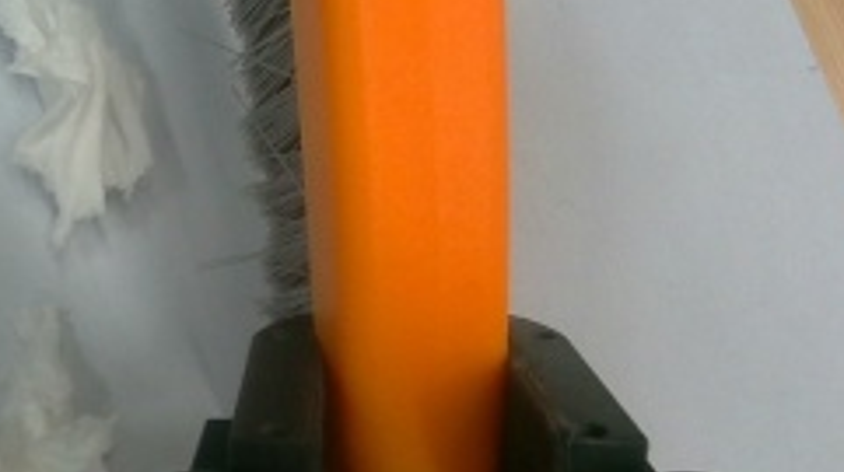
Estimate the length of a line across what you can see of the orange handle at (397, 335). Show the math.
Actual size ≈ 2.2 cm
Edge pixels: (323, 341), (504, 327)
Size in pixels = √((504 − 323)² + (341 − 327)²) = 182 px
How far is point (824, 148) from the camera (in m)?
0.209
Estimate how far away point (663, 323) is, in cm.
19.3
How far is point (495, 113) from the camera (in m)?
0.085
